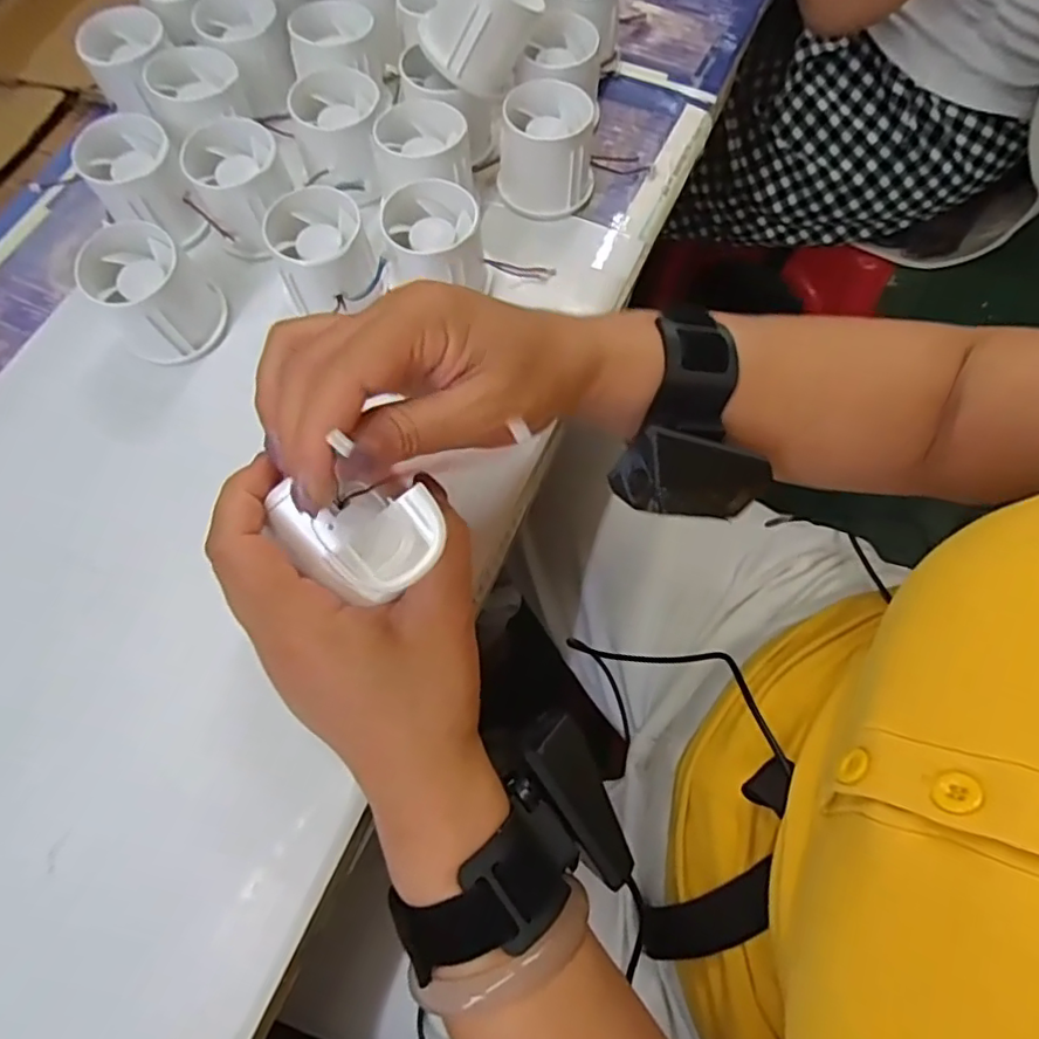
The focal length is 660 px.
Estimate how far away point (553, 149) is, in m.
0.368
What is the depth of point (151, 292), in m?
0.332
